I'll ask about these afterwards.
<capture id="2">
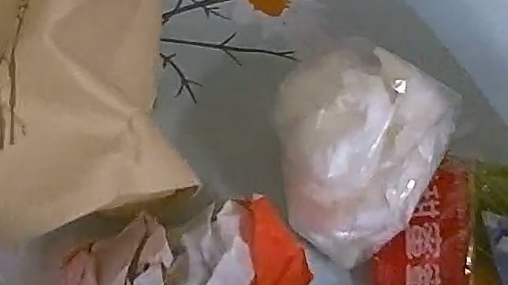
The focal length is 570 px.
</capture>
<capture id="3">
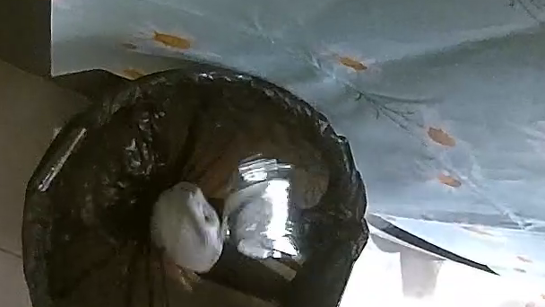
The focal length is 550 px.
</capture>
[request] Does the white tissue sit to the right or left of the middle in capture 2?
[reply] Right.
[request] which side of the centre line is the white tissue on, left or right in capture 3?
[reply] Left.
